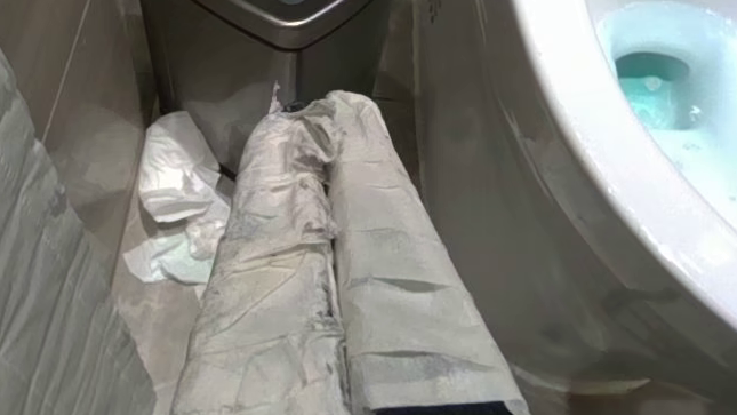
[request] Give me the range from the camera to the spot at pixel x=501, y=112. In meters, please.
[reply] 0.500 m.
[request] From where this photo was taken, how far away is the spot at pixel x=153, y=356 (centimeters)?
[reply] About 75.7 cm.
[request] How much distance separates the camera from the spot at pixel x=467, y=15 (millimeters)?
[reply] I'd estimate 561 mm.
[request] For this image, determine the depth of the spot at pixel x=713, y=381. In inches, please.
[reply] It's roughly 17.8 in from the lens.
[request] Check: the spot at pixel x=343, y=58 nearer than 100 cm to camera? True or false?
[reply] true
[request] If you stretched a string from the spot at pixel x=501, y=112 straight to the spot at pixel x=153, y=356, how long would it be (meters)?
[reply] Somewhere around 0.455 m.
